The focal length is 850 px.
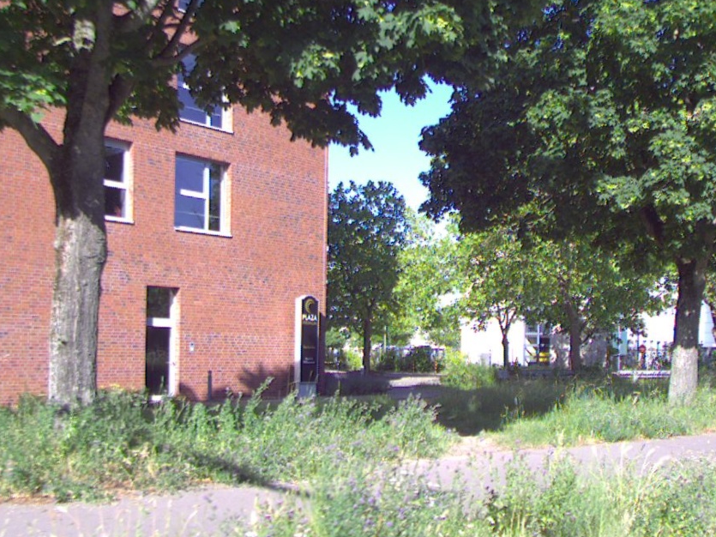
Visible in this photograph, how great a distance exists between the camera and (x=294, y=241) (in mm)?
27543

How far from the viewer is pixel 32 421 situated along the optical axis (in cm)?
738

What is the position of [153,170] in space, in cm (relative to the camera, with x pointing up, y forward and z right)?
(260, 2381, -567)

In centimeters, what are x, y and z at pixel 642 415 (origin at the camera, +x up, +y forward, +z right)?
(-205, 1222, 412)

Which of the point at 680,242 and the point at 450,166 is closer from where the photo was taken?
the point at 680,242

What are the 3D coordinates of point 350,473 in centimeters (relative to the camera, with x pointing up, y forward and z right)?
(-187, 792, -7)

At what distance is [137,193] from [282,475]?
17147 millimetres

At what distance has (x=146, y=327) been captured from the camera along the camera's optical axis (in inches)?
1074

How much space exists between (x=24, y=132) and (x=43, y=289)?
13625 millimetres

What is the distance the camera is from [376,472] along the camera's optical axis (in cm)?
810

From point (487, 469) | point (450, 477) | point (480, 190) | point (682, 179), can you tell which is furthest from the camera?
point (480, 190)

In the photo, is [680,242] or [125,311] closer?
[680,242]

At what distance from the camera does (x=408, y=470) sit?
8244 millimetres

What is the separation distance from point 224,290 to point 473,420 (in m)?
9.92

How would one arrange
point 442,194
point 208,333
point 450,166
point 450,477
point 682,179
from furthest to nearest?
point 208,333 > point 442,194 > point 450,166 > point 682,179 > point 450,477

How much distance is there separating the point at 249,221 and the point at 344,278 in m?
19.1

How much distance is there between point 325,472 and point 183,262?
1718 cm

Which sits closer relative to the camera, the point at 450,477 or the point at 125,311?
the point at 450,477

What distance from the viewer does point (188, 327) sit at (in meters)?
24.3

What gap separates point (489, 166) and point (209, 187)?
417 inches

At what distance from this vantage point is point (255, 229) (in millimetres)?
26354

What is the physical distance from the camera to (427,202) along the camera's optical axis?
20.4 meters

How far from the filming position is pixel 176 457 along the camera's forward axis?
722cm
